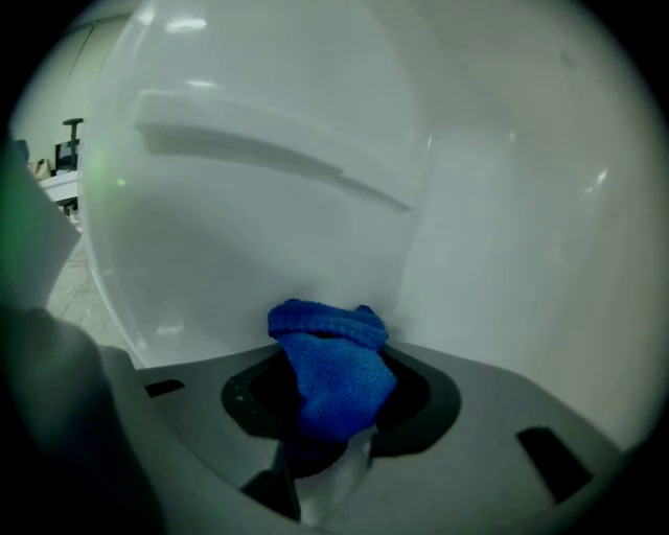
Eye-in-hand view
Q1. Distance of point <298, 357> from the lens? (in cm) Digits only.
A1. 6.4

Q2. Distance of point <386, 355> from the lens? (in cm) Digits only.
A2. 7.5

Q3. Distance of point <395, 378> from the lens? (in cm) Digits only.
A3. 6.3

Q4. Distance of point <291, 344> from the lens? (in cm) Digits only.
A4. 6.8

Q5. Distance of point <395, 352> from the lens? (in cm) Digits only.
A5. 7.4

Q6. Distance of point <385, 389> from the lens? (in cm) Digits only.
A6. 5.7

